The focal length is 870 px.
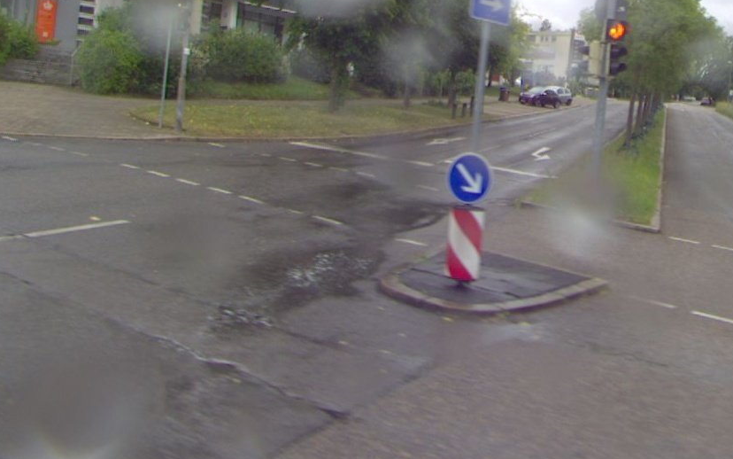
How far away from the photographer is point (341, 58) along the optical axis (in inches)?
1178

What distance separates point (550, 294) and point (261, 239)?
3570 millimetres

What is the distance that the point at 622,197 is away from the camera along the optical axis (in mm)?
15689

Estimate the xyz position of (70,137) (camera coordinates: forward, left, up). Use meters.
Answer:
(18.89, 5.96, 1.85)

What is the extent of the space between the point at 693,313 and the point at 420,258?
9.32 feet

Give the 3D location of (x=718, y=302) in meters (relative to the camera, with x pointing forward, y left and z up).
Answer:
(8.91, -3.72, -0.76)

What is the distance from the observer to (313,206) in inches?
515

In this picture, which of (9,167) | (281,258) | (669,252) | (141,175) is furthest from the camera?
(141,175)

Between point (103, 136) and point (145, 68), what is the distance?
1143cm

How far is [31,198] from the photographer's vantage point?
10.8m

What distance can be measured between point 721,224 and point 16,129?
1436cm

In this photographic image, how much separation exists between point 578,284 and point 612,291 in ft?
2.53

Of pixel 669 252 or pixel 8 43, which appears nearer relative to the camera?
pixel 669 252

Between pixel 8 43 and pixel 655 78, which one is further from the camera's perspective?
pixel 8 43

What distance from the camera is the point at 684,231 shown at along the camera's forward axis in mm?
14420

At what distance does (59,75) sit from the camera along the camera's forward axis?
3126cm

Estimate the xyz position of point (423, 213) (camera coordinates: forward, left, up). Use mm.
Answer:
(7610, -508, 128)

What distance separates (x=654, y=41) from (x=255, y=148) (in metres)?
12.0

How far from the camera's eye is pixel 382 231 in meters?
7.67

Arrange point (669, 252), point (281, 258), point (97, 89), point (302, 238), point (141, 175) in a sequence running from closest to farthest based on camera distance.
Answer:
point (281, 258), point (302, 238), point (669, 252), point (141, 175), point (97, 89)

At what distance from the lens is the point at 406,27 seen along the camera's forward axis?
101 feet

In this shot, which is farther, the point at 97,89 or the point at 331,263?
the point at 97,89

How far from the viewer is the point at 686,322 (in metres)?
7.80
